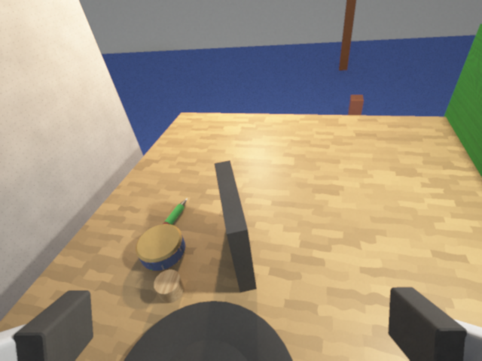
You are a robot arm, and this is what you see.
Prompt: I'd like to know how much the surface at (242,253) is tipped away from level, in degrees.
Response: 90

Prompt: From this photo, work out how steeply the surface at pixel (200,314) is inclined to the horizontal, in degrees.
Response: 10

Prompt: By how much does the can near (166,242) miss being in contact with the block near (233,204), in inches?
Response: 3.3

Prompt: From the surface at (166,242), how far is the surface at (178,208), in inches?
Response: 4.1

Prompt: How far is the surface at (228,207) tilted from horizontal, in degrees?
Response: 0

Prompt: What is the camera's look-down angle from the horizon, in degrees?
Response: 40

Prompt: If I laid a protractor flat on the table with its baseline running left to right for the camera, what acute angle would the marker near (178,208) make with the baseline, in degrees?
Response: 67

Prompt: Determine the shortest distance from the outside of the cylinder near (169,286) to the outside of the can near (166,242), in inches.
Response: 0.8

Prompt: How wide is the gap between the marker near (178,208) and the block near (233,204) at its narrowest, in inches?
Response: 4.1

